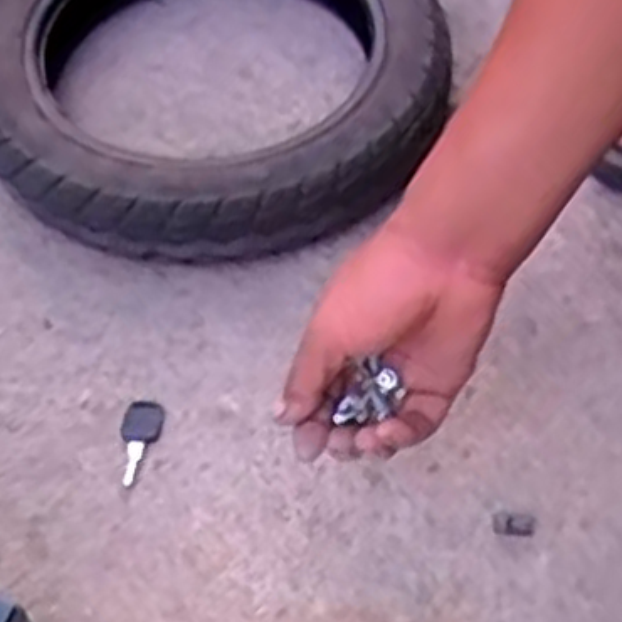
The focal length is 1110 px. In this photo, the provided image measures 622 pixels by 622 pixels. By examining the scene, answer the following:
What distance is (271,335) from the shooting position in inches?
29.91

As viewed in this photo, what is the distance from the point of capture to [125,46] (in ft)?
3.076

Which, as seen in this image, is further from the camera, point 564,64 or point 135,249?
point 135,249

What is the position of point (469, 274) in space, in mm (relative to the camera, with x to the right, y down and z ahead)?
(79, -18, 556)

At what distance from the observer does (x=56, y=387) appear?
28.64 inches

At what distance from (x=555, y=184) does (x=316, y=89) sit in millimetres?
407

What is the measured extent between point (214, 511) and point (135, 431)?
0.075 metres

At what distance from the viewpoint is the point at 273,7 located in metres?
0.963

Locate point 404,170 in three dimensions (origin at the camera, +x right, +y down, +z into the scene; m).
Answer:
(0.066, -0.099, 0.797)

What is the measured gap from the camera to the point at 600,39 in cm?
49.9

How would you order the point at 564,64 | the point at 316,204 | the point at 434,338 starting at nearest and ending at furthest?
the point at 564,64 → the point at 434,338 → the point at 316,204

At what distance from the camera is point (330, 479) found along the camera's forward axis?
0.689m

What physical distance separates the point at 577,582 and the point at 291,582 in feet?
0.538

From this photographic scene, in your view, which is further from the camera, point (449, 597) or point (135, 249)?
point (135, 249)

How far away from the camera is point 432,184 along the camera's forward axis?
552 millimetres

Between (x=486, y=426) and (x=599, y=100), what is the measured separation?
0.253 meters

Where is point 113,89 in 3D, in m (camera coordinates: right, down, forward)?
(-0.161, -0.180, 0.904)

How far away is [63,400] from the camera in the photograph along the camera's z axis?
0.722 m

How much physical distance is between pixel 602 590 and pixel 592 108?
0.276 m

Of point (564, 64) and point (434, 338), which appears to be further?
point (434, 338)

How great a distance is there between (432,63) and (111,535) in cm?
41.5

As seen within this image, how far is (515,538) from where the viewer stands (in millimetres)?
652

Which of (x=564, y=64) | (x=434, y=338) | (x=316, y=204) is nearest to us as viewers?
(x=564, y=64)
